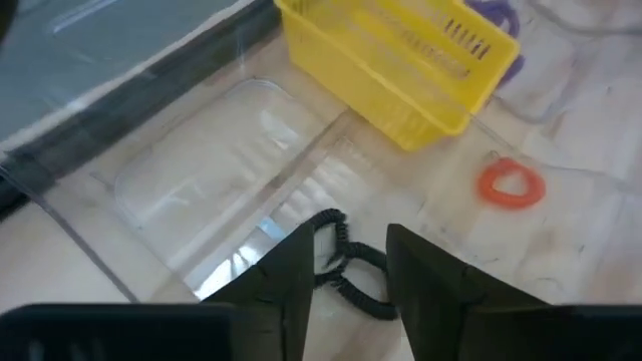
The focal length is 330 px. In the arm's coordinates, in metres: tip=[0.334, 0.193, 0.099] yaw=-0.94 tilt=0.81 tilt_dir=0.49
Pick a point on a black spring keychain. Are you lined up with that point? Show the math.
Black spring keychain: pixel (345, 263)
Going straight down, the gripper lands at: (316, 287)
Offset right in the picture ≈ 0.018 m
Offset up in the picture ≈ 0.014 m
Picture right, in the arm's axes = (cos(yaw), sin(yaw)) = (cos(-0.94), sin(-0.94)) = (0.590, -0.808)
Picture up, in the arm's axes = (-sin(yaw), cos(yaw)) = (0.808, 0.590)
Move = offset right × picture right + offset up × picture up = 0.018 × (0.590, -0.808) + 0.014 × (0.808, 0.590) = (0.022, -0.006) m
Target = tip + move = (0.334, 0.193) + (0.022, -0.006) = (0.356, 0.187) m
Length of the move = √(0.022² + (-0.006)²) = 0.023 m
Lined up (within 0.02 m)? 0.023 ≥ 0.02, so no
